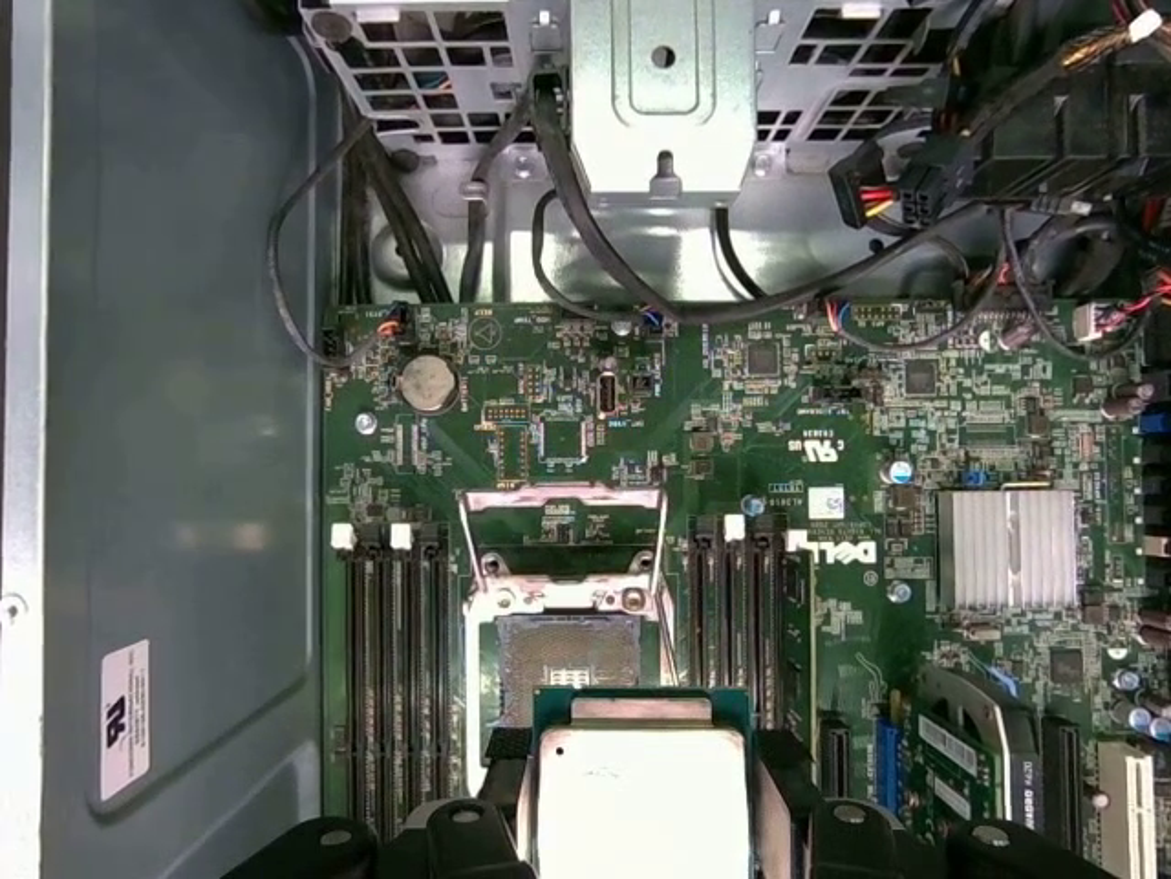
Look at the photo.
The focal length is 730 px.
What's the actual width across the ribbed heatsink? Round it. 0.05 m.
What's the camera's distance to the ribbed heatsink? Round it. 0.25 m.
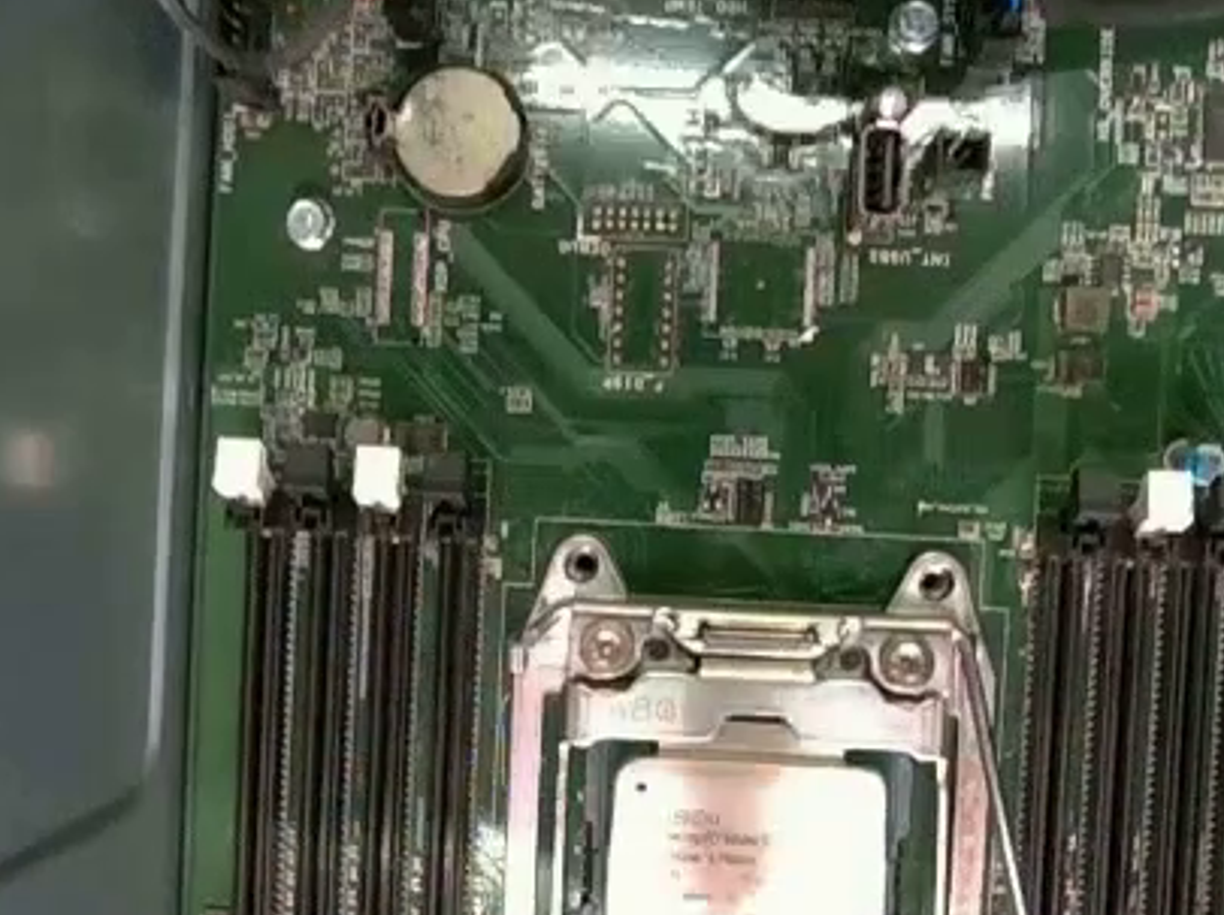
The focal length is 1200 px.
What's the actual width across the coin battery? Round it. 0.02 m.
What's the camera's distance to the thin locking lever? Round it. 0.19 m.
